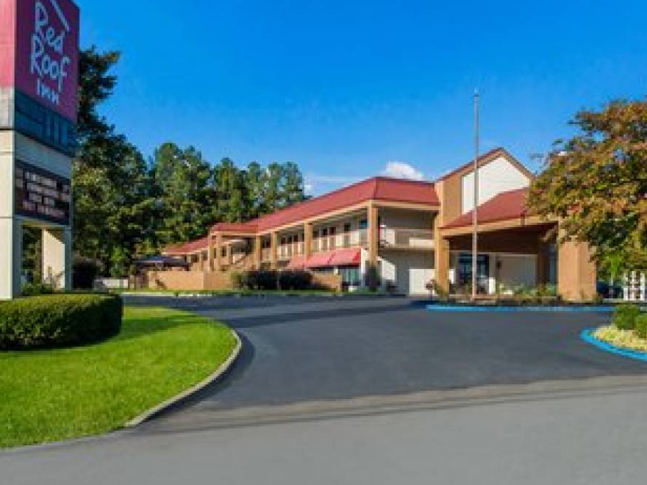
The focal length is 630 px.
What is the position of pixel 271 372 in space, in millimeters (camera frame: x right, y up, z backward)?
(-855, -2151, -10365)

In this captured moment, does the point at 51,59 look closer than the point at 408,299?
Yes

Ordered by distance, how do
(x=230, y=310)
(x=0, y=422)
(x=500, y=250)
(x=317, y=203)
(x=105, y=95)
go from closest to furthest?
(x=0, y=422) < (x=230, y=310) < (x=105, y=95) < (x=500, y=250) < (x=317, y=203)

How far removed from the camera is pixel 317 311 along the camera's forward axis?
870 inches

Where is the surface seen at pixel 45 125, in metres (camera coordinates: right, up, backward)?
(-5.83, 2.46, -13.10)

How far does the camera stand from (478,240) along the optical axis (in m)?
37.4

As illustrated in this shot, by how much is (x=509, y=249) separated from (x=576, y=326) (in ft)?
69.3

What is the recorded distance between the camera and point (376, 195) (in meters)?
36.9

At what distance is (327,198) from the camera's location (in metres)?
44.2

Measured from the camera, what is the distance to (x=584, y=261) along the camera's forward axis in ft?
91.1

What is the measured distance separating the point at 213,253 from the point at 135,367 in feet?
174

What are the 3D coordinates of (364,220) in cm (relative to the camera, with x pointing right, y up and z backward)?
(267, 142, -4115)

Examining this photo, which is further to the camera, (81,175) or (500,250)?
(500,250)

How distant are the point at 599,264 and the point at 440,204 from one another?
20317 mm

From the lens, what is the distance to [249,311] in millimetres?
22215

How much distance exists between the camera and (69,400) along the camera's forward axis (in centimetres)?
790

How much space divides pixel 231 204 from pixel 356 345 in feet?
206

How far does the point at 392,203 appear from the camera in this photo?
1458 inches

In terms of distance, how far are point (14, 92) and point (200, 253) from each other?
57.9m

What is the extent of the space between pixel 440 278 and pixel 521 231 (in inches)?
223

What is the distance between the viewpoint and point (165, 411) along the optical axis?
7.72m

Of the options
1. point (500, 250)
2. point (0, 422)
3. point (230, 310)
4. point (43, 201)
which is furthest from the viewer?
point (500, 250)

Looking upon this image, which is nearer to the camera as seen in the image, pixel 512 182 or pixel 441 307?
pixel 441 307
